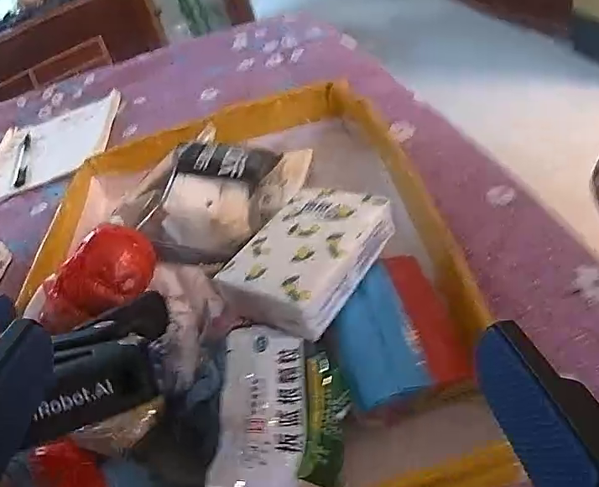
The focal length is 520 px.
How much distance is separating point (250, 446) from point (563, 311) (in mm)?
151

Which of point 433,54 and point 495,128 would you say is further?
point 433,54

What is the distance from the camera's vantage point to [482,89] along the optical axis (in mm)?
1903

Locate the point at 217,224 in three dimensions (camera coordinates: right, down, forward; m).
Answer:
(-0.042, -0.009, 0.265)

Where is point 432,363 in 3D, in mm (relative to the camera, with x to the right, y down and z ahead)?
(53, 49, 199)

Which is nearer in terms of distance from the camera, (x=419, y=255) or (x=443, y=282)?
(x=443, y=282)

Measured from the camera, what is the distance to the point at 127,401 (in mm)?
139

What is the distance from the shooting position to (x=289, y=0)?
3.72 m

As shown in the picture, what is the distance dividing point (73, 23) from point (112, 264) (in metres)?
1.16

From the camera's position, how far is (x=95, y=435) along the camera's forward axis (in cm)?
17.9

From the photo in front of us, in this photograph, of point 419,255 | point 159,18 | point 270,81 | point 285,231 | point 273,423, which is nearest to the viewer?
point 273,423

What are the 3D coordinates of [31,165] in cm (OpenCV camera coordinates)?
(-30.4, -8.2, 52.5)

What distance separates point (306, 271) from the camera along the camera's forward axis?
8.41 inches

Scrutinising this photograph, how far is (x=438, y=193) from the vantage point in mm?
311

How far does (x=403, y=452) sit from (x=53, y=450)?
0.445 feet

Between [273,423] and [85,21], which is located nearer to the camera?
[273,423]

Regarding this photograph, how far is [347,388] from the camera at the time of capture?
0.665 feet

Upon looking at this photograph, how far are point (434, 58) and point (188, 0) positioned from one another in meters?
1.33

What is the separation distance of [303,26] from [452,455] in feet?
2.02

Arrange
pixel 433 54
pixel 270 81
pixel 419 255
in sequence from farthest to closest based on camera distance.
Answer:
pixel 433 54 → pixel 270 81 → pixel 419 255

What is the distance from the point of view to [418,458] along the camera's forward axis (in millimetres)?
183

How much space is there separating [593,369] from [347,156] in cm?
23.1

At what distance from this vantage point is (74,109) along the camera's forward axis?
632 mm
